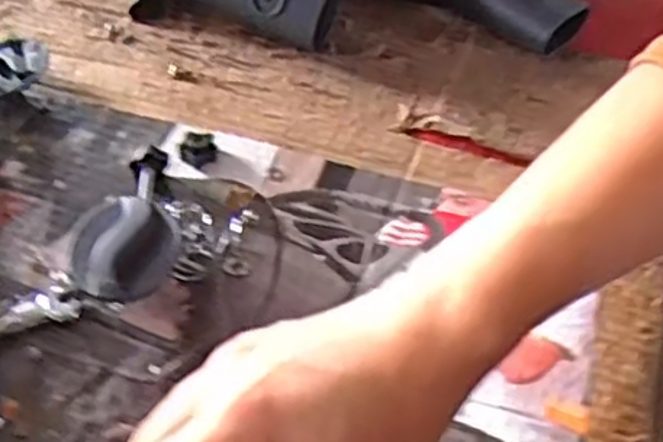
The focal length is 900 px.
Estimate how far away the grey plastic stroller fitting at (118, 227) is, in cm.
46.3
